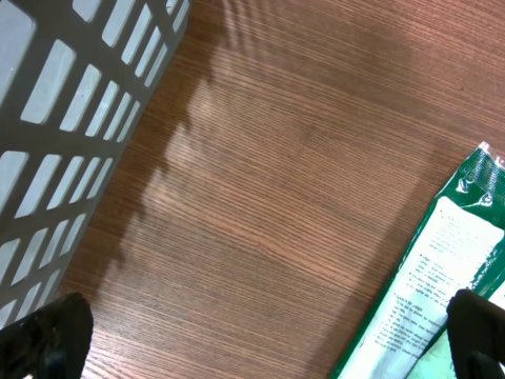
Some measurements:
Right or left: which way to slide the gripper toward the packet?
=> Right
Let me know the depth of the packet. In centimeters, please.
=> ~24.5 centimeters
